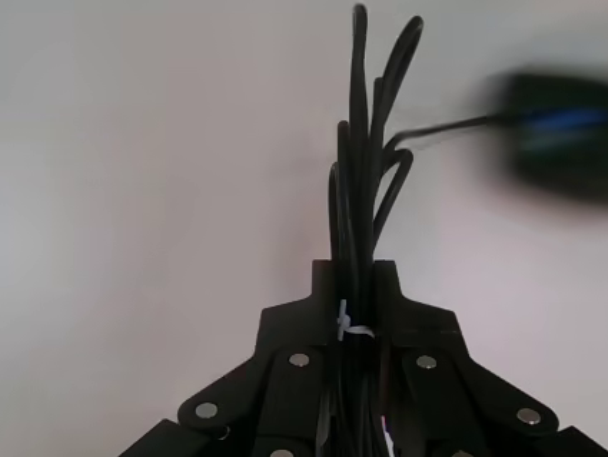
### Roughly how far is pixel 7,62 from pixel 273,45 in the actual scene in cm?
9.6 centimeters

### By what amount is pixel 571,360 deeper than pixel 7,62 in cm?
4.1 centimeters

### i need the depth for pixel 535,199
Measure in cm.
27.2 centimeters

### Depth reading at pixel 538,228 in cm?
27.0 centimeters

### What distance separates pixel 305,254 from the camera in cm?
23.7 centimeters

